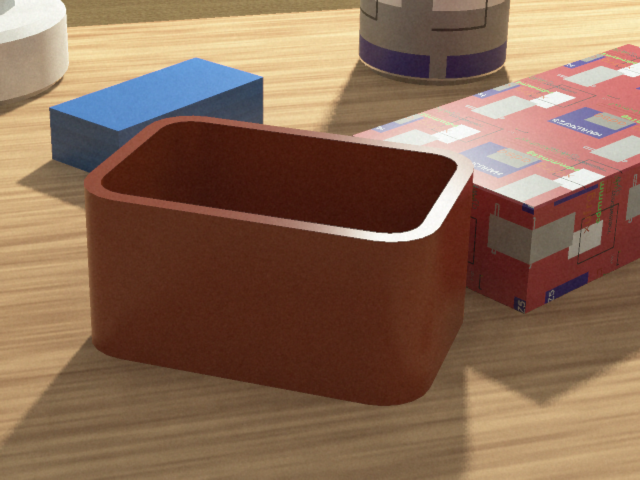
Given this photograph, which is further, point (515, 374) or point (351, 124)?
point (351, 124)

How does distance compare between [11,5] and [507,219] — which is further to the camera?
[11,5]

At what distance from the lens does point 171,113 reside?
624 millimetres

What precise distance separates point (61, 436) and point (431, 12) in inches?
13.40

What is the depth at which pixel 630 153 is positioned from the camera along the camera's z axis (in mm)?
544

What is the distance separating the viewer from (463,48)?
2.359 feet

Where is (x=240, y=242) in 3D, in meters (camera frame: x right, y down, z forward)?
(-0.024, 0.001, 0.451)

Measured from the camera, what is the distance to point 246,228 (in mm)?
449

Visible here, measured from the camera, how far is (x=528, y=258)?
1.662 ft

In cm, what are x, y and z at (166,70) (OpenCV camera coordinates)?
(-6.8, -7.6, 67.1)

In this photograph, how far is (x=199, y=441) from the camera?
1.444 ft

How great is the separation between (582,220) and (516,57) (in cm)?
26.5

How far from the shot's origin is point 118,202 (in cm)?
45.9

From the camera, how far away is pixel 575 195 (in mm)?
513

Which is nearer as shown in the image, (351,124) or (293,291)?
(293,291)

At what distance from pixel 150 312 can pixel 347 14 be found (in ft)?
1.30

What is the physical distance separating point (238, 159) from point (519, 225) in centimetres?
10.0
